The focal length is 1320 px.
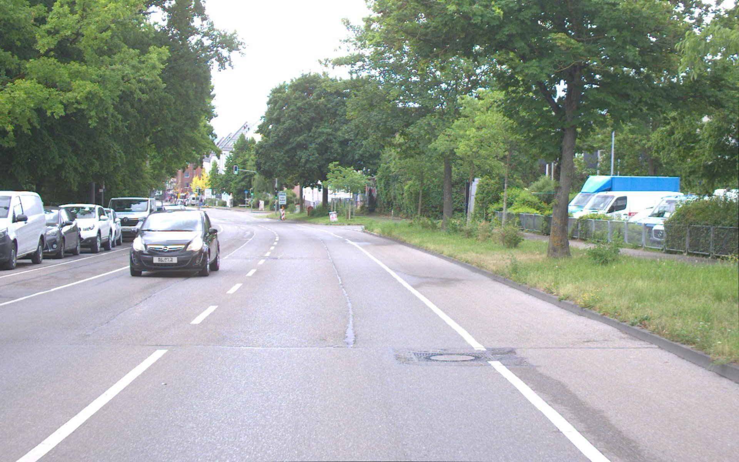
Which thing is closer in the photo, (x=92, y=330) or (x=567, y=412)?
(x=567, y=412)

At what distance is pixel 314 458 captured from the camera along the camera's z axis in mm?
8200

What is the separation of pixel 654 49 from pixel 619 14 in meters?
2.34

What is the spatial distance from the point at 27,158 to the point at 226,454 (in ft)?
154

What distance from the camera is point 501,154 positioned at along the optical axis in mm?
49313

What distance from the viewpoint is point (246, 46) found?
71752 millimetres

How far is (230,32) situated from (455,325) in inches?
2193

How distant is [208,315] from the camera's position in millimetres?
18424

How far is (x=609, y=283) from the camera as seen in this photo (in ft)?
68.5

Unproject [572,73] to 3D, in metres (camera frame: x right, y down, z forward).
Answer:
(4.73, -3.49, 30.34)

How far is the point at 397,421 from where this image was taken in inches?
379

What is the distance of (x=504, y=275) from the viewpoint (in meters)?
27.8

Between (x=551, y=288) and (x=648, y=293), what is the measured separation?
4272 mm

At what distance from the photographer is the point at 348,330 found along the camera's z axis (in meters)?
16.2

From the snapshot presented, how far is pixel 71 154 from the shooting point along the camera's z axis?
53.7 meters

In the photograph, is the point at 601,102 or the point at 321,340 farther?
the point at 601,102

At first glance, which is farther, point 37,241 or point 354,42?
point 354,42

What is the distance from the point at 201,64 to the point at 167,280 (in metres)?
43.5

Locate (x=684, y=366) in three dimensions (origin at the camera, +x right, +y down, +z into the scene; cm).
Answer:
(316, 138, 1312)

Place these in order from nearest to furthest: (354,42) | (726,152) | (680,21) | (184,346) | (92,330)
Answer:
(184,346), (92,330), (680,21), (726,152), (354,42)

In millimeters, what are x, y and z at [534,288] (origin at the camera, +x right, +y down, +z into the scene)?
(3034, 1114, 23885)

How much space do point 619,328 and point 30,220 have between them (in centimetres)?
1929

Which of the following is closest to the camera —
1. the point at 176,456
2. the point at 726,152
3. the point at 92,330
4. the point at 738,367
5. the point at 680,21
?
the point at 176,456
